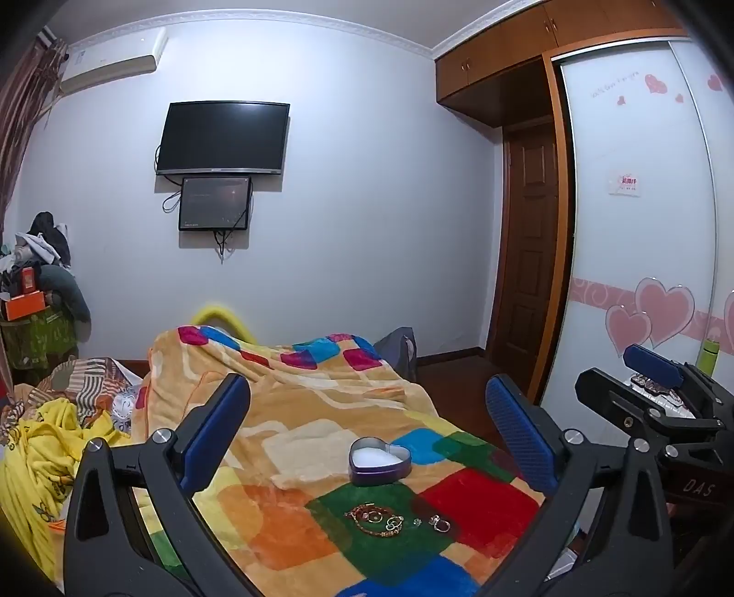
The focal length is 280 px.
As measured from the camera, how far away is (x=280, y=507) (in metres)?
0.267

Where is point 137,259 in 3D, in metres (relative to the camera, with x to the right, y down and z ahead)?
(-1.286, -0.206, 1.180)

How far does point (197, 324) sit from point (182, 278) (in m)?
0.273

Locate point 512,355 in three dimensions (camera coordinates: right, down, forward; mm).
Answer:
(1153, 470, 2002)

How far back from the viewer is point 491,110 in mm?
1652

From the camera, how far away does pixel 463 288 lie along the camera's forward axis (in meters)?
2.149

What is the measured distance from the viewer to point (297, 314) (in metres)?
1.644

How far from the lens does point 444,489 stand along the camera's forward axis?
33.3cm

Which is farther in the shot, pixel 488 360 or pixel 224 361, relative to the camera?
pixel 488 360

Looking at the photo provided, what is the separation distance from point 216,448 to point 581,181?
141.6 cm

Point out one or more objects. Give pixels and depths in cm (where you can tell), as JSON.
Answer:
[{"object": "patchwork blanket", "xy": [294, 413], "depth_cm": 50.8}, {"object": "silver ring", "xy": [442, 525]}, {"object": "TV", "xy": [224, 138], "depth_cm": 119.3}, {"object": "red-gold bracelet", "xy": [373, 521]}, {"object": "small stud", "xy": [416, 521], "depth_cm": 27.4}, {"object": "purple heart-shaped tin", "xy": [379, 466], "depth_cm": 35.5}]

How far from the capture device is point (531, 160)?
171.6 cm

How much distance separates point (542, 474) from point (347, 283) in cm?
168.2

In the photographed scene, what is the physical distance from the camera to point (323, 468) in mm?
388

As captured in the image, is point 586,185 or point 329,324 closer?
point 586,185

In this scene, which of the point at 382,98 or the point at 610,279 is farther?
the point at 382,98

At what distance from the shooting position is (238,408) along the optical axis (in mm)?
98

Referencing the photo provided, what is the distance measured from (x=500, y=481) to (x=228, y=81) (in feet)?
6.715
